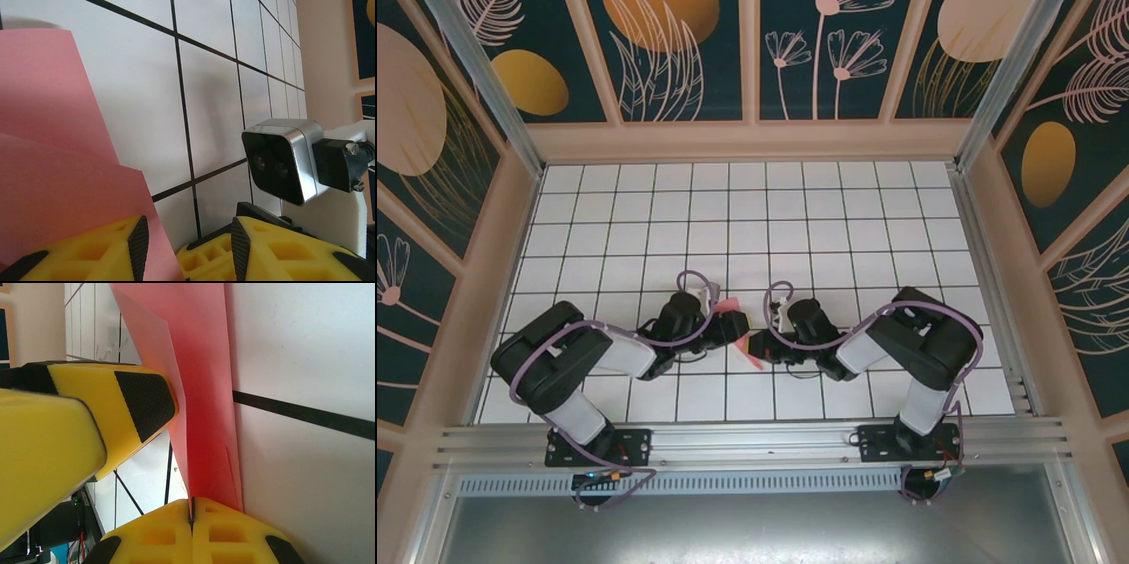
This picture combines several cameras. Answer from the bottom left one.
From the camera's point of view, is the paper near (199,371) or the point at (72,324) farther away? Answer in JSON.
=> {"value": "point at (72,324)"}
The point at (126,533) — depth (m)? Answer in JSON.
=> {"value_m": 0.065}
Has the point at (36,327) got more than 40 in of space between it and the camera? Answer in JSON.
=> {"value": false}
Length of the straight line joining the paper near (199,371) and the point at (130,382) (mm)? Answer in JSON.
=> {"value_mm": 28}
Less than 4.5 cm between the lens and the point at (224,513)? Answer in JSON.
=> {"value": false}
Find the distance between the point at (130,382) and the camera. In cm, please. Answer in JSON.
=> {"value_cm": 8.3}
